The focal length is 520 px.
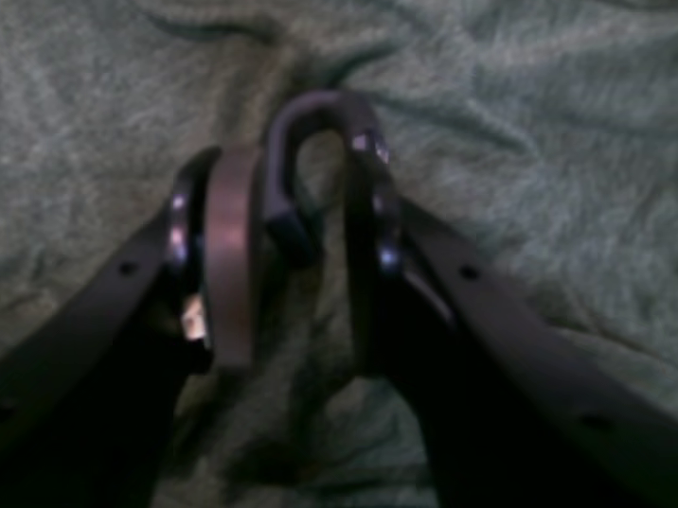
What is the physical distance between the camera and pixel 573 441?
5.6 cm

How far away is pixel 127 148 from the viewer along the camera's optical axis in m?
0.143

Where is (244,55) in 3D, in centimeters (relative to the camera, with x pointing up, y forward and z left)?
(5.5, 13.8, 2.6)

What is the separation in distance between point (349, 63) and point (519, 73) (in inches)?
1.72

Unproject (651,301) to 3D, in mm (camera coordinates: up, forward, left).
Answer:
(-13, 154, -88)

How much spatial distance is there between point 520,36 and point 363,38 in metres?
0.042

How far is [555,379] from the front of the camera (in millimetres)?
64

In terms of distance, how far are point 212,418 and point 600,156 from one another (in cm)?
13.3

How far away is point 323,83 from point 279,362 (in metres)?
0.079

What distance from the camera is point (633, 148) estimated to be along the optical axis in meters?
0.146

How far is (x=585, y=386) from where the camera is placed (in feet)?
0.210

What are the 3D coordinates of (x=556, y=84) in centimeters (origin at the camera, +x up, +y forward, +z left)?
(4.4, 13.8, -5.6)

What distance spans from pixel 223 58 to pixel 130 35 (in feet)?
0.089

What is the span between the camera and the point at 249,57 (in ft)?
0.454

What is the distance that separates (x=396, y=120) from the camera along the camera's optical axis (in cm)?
14.1

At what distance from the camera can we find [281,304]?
0.474 ft

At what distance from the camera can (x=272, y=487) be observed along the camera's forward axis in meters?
0.157

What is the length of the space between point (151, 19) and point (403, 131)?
0.250ft
